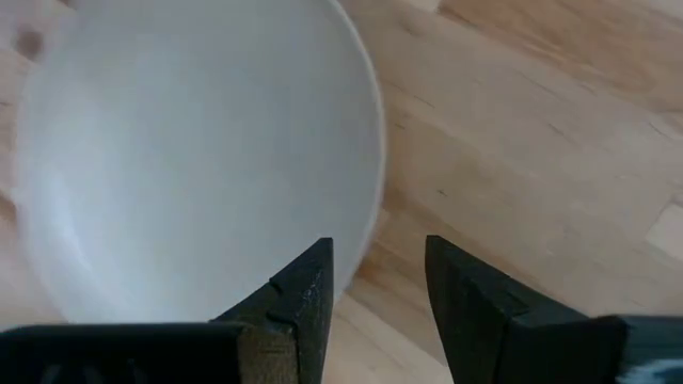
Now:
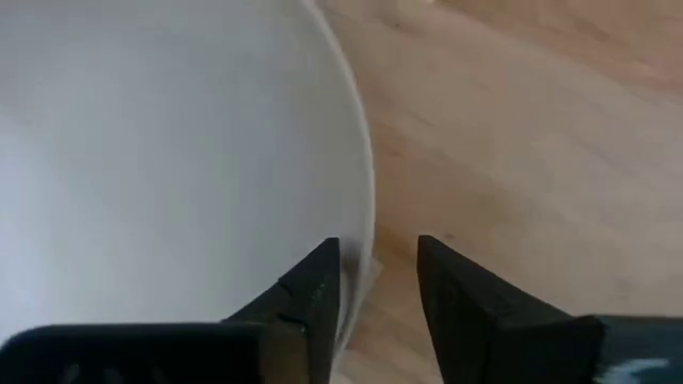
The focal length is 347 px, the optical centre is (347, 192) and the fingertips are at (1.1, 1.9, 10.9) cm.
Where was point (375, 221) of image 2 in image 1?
[385, 181]
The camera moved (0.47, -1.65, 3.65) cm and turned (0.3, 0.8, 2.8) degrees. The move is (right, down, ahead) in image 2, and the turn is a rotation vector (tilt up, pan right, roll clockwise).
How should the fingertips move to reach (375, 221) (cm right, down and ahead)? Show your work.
Match in image 1: (385, 181)
Lens distortion: small
Corrected for the turn = (385, 181) rotated by (-0.3, -0.8, -2.8) degrees = (380, 181)
Parallax in y = 181 - 221 = -40 px
Pixels from centre = 181 - 192 = -11 px
Depth = (focal length * move down - pixels from centre * move ahead) / parallax = (347 * (-1.65) - (-11) * 3.65) / (-40) = (-572.55 - (-40.15)) / (-40) = -532.4 / (-40) = 13.3 cm
Right of the camera = (x - centre x) * depth / focal length = (375 - 347) * 13.3 / 347 = 1.1 cm
Down from the camera = (y - centre y) * depth / focal length = (221 - 192) * 13.3 / 347 = 1.1 cm
Offset = (right, down, depth) - fingertips = (1.1, 1.1, 13.3) - (1.1, 1.9, 10.9) = (0.0, -0.8, 2.4) cm
If I closed now, would that point be between the fingertips? no
